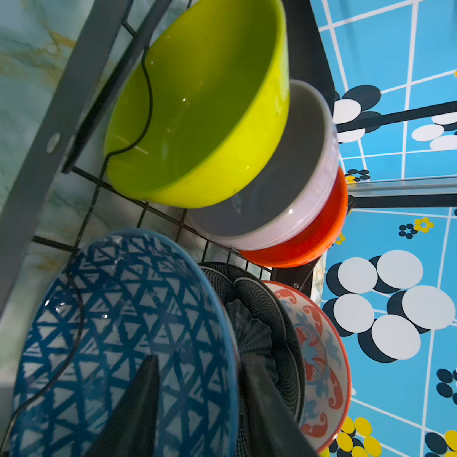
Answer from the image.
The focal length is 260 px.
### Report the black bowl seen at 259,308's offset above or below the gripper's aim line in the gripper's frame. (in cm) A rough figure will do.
down by 3 centimetres

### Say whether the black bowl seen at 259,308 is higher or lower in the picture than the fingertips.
higher

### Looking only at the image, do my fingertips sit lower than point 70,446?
no

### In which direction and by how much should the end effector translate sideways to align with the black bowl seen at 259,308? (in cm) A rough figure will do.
right by 4 centimetres

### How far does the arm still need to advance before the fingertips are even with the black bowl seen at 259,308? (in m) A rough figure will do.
approximately 0.06 metres

